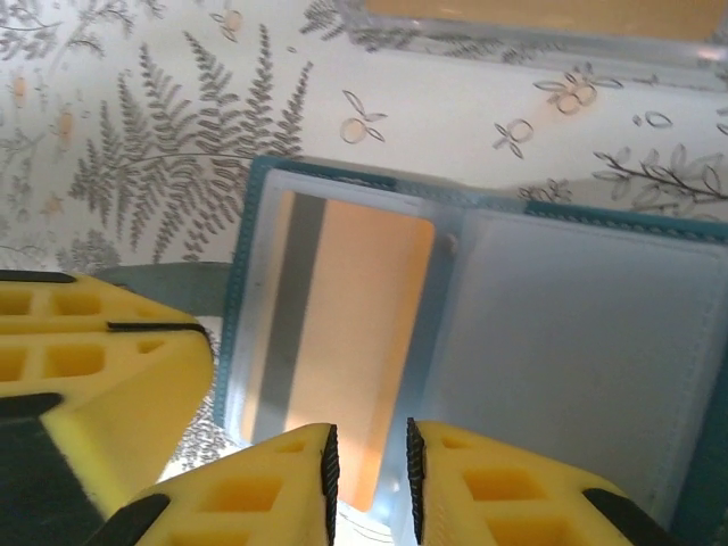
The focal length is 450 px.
From the viewpoint of this photo, the surface at column 63, row 47 is 0.231 meters away.
From the viewpoint of this photo, the tan card located at column 364, row 319 is 0.125 meters away.
From the viewpoint of this photo, the surface at column 375, row 92 is 0.137 meters away.
From the viewpoint of this photo, the surface at column 75, row 419 is 0.075 meters away.
From the viewpoint of this photo, the surface at column 131, row 205 is 0.203 meters away.
